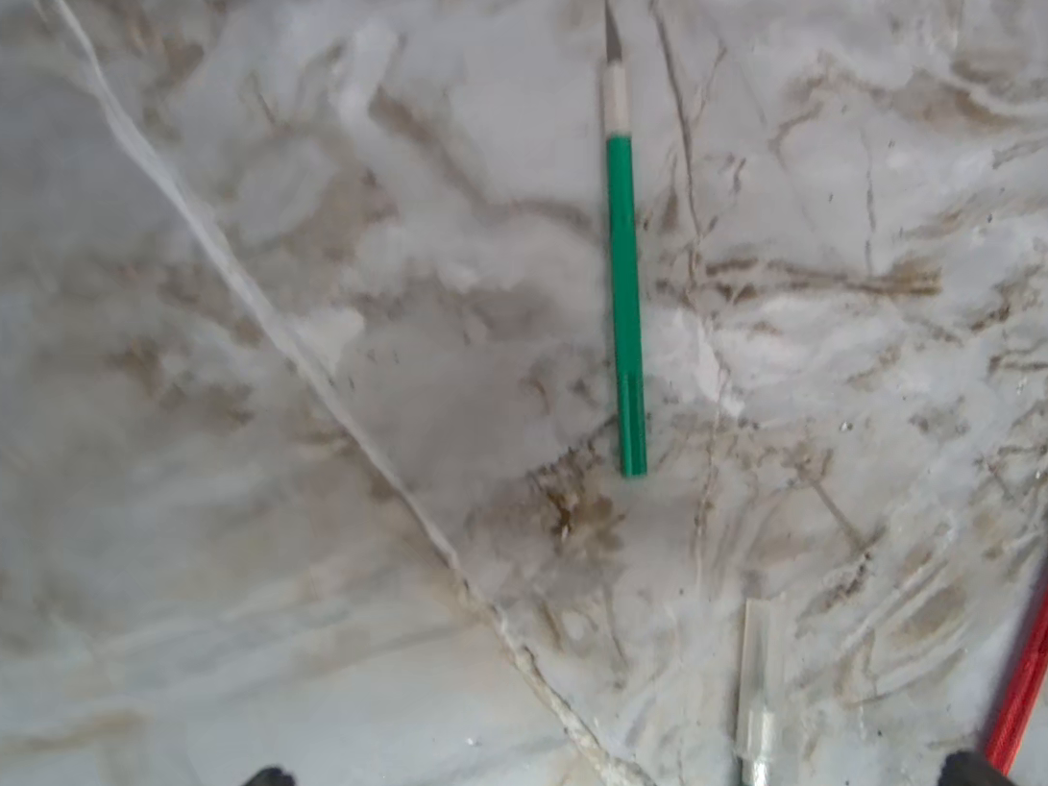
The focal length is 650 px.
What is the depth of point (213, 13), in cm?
18.0
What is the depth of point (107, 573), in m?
0.166
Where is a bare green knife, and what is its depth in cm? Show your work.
Pixel: (621, 279)
Edge pixels: (609, 4), (634, 478)
Size in the image = √((634 - 609)² + (478 - 4)²) = 475 px
Actual size ≈ 13.6 cm
Depth = focal length × actual size / size in the image = 650 × 13.6 / 475 = 18.6 cm
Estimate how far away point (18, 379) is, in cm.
16.6
